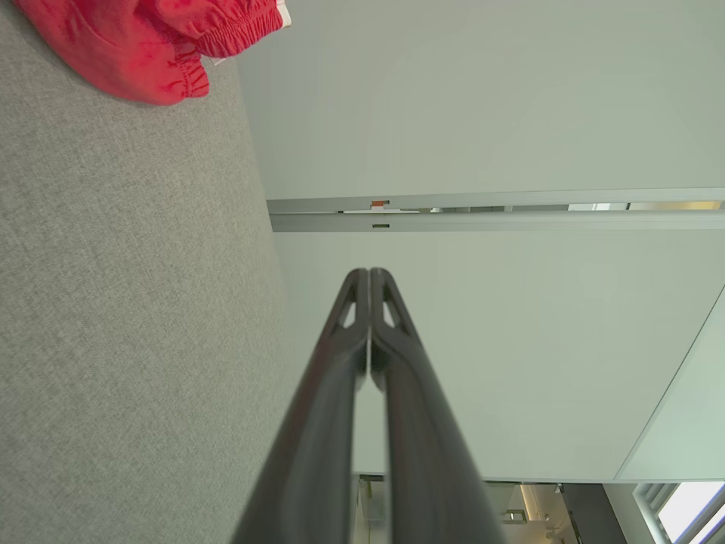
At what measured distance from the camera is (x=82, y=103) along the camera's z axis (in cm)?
17.0

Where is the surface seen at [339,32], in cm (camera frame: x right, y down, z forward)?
(-3.6, -38.4, 57.0)

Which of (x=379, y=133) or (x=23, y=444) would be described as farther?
(x=379, y=133)

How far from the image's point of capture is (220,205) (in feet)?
0.993

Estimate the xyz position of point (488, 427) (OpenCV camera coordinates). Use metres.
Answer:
(0.378, 0.461, 1.105)

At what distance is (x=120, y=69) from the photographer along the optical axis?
6.37 inches

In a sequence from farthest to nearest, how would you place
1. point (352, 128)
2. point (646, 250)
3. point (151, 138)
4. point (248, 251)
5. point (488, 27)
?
1. point (646, 250)
2. point (352, 128)
3. point (488, 27)
4. point (248, 251)
5. point (151, 138)

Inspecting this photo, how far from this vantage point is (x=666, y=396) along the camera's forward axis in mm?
1018

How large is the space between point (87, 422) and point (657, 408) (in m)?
1.344

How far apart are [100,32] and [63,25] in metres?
0.014

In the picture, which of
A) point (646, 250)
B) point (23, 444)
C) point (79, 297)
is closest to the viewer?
point (23, 444)

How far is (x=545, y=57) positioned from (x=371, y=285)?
0.661 metres

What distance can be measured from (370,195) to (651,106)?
1.668 feet

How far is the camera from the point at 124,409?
0.199 m

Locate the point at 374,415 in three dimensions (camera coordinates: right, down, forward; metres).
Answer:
(0.037, 0.405, 1.049)

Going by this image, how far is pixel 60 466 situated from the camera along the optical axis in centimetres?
16.2

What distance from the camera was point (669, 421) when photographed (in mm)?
1078

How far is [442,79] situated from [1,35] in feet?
1.940

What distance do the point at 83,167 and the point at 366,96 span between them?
53.6 centimetres

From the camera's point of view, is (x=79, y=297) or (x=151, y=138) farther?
(x=151, y=138)

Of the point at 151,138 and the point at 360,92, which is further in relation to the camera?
the point at 360,92

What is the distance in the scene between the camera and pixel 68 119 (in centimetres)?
16.3

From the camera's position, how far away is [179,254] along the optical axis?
246 mm
